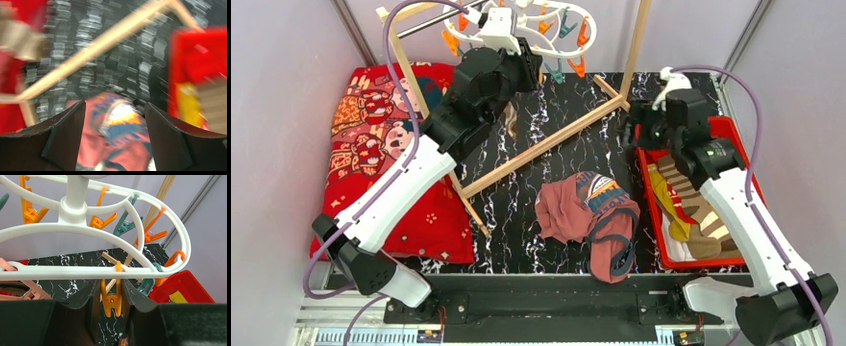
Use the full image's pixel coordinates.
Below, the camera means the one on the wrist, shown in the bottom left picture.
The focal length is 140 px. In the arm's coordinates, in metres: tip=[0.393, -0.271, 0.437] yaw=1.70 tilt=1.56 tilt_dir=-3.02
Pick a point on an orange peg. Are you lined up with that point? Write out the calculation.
Orange peg: pixel (111, 300)
Spot straight below the gripper: (112, 279)
Offset right in the image ≈ -0.001 m
Offset up in the image ≈ -0.024 m
Image right, in the arm's axes = (cos(yaw), sin(yaw)) = (cos(1.70), sin(1.70)) = (-0.129, 0.992)
Image up, in the arm's axes = (-sin(yaw), cos(yaw)) = (-0.992, -0.129)
Move = offset right × image right + offset up × image up = -0.001 × (-0.129, 0.992) + (-0.024) × (-0.992, -0.129) = (0.024, 0.002) m
Goal = tip + move = (0.393, -0.271) + (0.024, 0.002) = (0.417, -0.269) m
Distance to move = √(0.024² + 0.002²) = 0.024 m
Lined up (within 0.02 m)? 0.024 ≥ 0.02, so no
